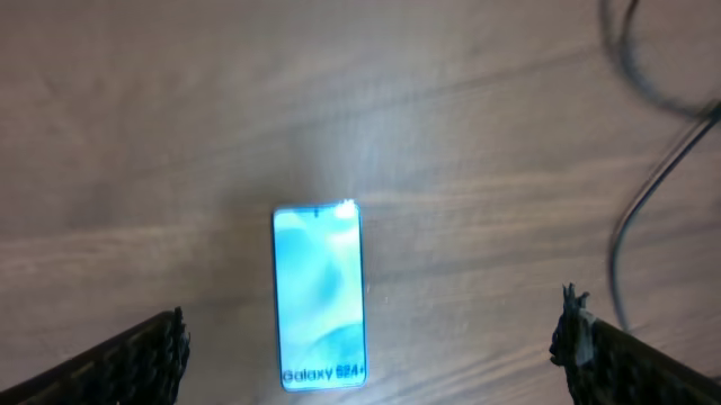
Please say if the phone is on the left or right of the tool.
left
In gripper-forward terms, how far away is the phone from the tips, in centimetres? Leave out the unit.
19.7
